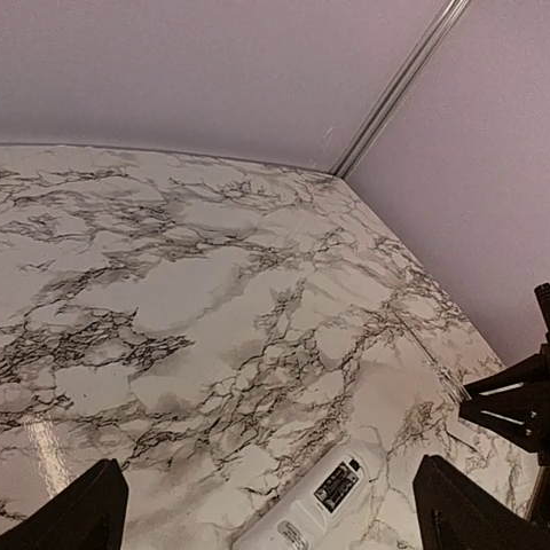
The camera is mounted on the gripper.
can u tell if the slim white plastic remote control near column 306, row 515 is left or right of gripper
right
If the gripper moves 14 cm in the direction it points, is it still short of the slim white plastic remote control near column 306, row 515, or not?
no
